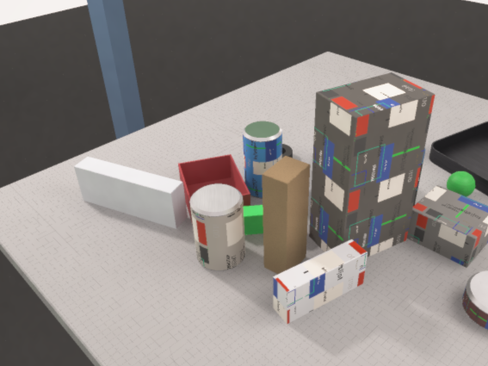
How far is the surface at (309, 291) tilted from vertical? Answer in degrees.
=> 0
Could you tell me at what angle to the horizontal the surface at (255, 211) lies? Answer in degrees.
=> 2
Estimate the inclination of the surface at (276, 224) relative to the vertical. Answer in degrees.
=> 0
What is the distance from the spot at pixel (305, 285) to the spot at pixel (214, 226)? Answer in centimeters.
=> 14.7
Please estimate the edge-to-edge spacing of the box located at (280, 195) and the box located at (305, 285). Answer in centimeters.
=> 3.6
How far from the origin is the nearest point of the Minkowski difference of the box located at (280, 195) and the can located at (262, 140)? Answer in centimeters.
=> 12.6
